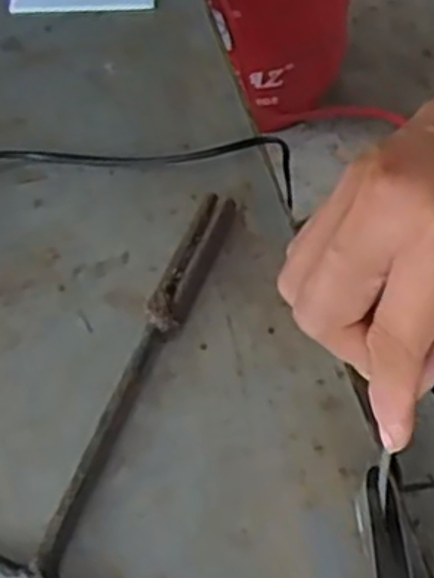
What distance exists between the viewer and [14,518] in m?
0.45

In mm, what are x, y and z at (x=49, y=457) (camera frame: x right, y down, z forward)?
(-84, 82, 465)

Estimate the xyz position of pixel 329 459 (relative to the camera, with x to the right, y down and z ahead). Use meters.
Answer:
(0.057, 0.082, 0.451)

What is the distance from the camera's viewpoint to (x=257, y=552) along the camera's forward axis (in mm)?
437

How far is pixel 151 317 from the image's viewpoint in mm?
479

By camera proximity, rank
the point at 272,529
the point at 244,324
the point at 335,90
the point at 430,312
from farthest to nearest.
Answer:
1. the point at 335,90
2. the point at 244,324
3. the point at 272,529
4. the point at 430,312

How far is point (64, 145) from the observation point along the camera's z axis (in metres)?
0.54

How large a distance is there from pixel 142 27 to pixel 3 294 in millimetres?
212

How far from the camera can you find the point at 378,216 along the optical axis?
0.964ft

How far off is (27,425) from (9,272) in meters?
0.09

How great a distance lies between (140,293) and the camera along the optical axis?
19.63 inches

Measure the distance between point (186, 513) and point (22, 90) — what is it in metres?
0.29

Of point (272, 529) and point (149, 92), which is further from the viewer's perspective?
point (149, 92)

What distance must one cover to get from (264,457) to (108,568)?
0.290 ft

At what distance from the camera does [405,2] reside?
1.58 m

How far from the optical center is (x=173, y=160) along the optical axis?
532 mm

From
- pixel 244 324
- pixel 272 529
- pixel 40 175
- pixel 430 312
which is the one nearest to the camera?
pixel 430 312

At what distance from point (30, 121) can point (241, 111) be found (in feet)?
0.44

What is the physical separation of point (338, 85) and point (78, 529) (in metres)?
1.21

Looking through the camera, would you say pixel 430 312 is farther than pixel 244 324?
No

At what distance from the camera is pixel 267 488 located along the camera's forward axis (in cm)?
44.6

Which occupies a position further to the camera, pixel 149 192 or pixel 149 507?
pixel 149 192

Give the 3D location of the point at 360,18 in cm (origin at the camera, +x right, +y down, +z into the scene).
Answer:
(27.0, -50.6, 156.5)
